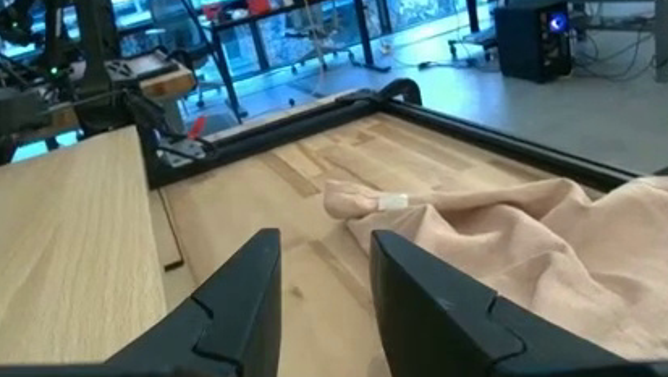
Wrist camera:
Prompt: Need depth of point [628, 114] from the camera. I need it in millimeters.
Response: 2961 mm

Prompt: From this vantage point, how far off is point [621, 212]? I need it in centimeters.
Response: 39.2 cm

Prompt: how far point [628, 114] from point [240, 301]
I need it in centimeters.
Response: 332.9 cm

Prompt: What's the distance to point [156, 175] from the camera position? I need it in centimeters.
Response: 73.1 cm

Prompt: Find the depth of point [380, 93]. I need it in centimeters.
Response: 84.8 cm

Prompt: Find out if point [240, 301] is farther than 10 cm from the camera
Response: Nope

